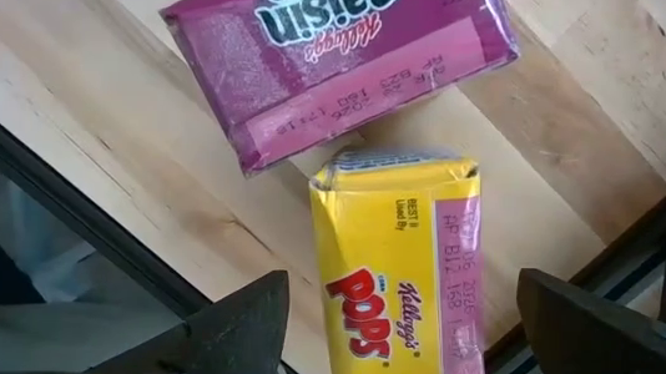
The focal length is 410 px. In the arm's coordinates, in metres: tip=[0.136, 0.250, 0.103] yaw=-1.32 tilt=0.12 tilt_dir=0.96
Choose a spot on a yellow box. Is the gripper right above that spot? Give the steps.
Yellow box: pixel (395, 202)
Where the gripper would land: (408, 284)
Offset right in the image ≈ -0.004 m
Offset up in the image ≈ 0.025 m
Image right, in the arm's axes = (cos(yaw), sin(yaw)) = (cos(-1.32), sin(-1.32)) = (0.248, -0.969)
Image up, in the arm's axes = (-sin(yaw), cos(yaw)) = (0.969, 0.248)
Move = offset right × image right + offset up × image up = -0.004 × (0.248, -0.969) + 0.025 × (0.969, 0.248) = (0.023, 0.010) m
Target = tip + move = (0.136, 0.250) + (0.023, 0.010) = (0.159, 0.260) m
Length of the move = √(0.023² + 0.010²) = 0.025 m
Lined up (within 0.02 m)? 0.025 ≥ 0.02, so no
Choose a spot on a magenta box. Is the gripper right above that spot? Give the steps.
Magenta box: pixel (309, 60)
Where the gripper would land: (408, 284)
Offset right in the image ≈ -0.023 m
Offset up in the image ≈ 0.056 m
Image right, in the arm's axes = (cos(yaw), sin(yaw)) = (cos(-1.32), sin(-1.32)) = (0.248, -0.969)
Image up, in the arm's axes = (-sin(yaw), cos(yaw)) = (0.969, 0.248)
Move = offset right × image right + offset up × image up = -0.023 × (0.248, -0.969) + 0.056 × (0.969, 0.248) = (0.049, 0.036) m
Target = tip + move = (0.136, 0.250) + (0.049, 0.036) = (0.185, 0.286) m
Length of the move = √(0.049² + 0.036²) = 0.061 m
Lined up (within 0.02 m)? 0.061 ≥ 0.02, so no
